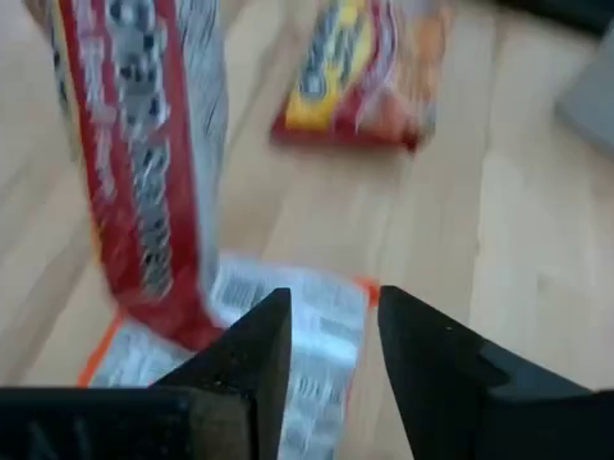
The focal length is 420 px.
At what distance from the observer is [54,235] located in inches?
9.59

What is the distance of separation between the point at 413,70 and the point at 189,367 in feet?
0.94

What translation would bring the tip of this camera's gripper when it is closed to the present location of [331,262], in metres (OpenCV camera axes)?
(0.009, 0.001, 0.161)

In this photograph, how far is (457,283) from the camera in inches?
11.06

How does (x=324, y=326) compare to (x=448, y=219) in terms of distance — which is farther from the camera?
(x=448, y=219)

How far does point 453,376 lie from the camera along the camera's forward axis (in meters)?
0.07

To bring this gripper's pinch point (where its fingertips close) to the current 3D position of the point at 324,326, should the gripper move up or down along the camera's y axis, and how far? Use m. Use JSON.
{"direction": "down", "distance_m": 0.030}

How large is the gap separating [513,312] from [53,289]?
0.940 ft

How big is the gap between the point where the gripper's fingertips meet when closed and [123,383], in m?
0.14

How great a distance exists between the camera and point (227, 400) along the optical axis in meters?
0.04

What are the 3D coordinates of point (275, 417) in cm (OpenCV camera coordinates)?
(-0.6, 3.6, 7.8)

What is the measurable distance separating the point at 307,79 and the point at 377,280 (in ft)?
0.50

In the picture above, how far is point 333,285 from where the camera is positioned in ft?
0.74

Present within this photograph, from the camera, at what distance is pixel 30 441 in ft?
0.12

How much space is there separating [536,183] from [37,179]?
36.4cm

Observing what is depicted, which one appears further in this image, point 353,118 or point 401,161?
point 401,161

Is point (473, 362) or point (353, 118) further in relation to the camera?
point (353, 118)

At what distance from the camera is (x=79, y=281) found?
0.767 feet

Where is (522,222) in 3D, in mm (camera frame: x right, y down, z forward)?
(162, -5, 315)

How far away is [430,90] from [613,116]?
18.4 cm

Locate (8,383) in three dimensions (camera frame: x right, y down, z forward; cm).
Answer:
(-15.2, 7.9, 20.4)

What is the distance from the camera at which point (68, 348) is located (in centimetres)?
21.7

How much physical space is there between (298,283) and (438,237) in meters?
0.12

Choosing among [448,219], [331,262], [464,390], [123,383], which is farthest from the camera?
[448,219]

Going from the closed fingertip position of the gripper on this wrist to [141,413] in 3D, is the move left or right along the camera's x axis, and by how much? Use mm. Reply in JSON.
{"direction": "left", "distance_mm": 21}

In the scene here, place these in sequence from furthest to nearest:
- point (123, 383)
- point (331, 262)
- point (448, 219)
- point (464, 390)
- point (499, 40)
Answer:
point (499, 40)
point (448, 219)
point (331, 262)
point (123, 383)
point (464, 390)

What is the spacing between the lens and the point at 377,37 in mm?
307
